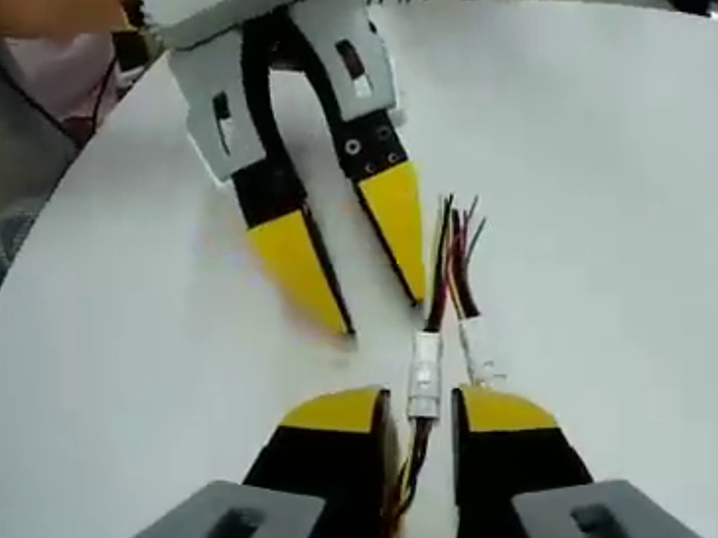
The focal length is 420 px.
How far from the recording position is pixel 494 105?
260mm

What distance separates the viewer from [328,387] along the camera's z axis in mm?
148

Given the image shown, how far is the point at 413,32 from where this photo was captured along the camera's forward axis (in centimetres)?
37.8

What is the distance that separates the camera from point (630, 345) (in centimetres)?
13.7

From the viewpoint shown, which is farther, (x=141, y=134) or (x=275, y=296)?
(x=141, y=134)

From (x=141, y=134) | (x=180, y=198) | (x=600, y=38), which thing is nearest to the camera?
(x=180, y=198)

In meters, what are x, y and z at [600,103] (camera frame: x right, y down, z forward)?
(0.179, -0.120, 0.254)

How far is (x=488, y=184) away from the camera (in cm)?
20.8

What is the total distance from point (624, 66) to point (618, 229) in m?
0.240

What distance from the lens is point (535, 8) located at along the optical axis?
42.4cm

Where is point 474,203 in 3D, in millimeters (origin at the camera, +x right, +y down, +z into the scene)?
(57, -32, 199)

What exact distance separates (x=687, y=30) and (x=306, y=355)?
640 millimetres

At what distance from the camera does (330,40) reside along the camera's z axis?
5.56 inches

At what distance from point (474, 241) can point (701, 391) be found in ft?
0.398

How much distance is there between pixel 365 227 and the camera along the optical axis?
0.651 ft

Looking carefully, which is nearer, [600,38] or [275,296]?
[275,296]

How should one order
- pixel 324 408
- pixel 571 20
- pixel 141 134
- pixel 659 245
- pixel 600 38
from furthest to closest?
pixel 571 20 > pixel 600 38 > pixel 141 134 > pixel 659 245 > pixel 324 408

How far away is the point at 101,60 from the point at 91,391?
2.535 feet

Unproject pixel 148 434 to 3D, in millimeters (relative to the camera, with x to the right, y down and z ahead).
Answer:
(-83, 67, 140)

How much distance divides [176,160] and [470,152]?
0.644 ft

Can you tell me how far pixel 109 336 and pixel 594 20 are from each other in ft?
1.891

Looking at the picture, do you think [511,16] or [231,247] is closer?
[231,247]

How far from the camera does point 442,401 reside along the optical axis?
0.138 metres
